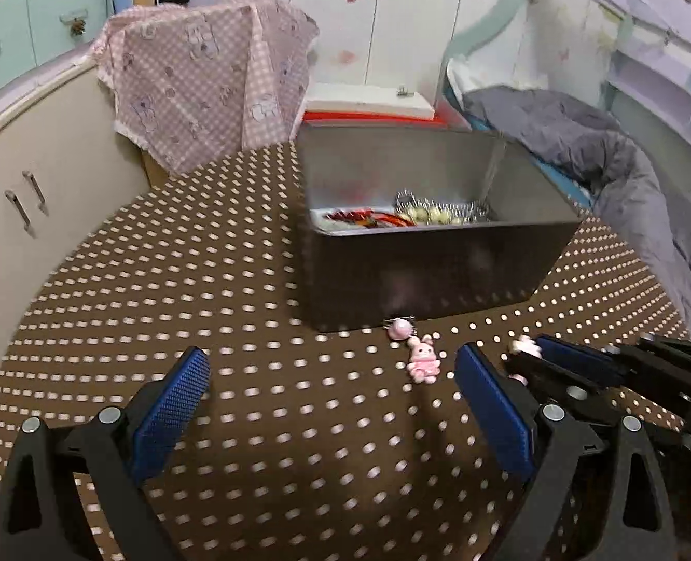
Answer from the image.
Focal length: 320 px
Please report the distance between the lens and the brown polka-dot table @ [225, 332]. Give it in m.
0.154
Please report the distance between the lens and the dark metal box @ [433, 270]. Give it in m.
0.136
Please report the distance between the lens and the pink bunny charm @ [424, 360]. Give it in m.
0.147
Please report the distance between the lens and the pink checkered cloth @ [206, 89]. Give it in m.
0.688
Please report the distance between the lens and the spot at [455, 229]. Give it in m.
0.118
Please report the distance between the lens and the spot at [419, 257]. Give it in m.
0.128
